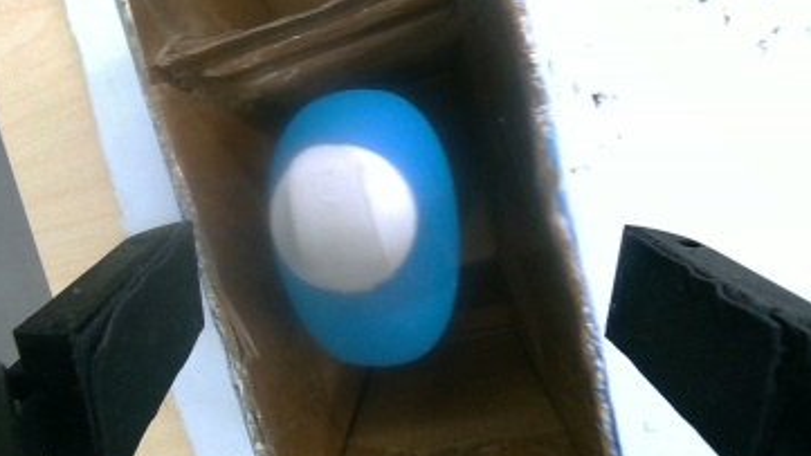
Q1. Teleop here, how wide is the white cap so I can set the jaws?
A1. It measures about 3.2 cm.

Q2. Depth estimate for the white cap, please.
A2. It's roughly 10.2 cm from the lens.

